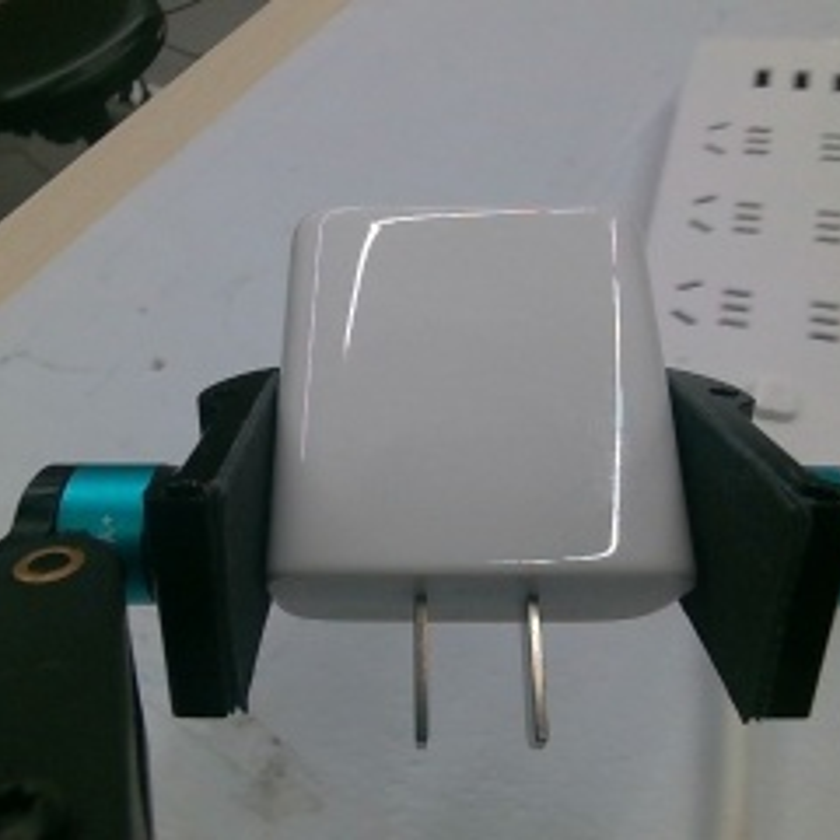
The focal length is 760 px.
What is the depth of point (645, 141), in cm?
33.0
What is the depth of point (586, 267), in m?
0.102
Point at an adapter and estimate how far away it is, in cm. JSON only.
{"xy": [467, 411], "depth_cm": 9.5}
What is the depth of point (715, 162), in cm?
27.1
